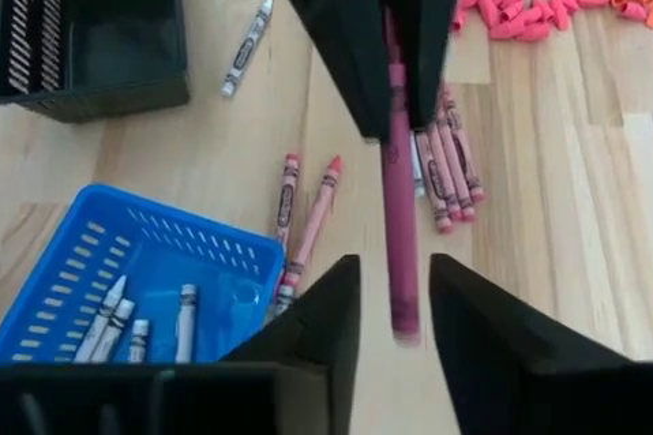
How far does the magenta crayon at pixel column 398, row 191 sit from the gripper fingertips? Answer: 2.1 centimeters.
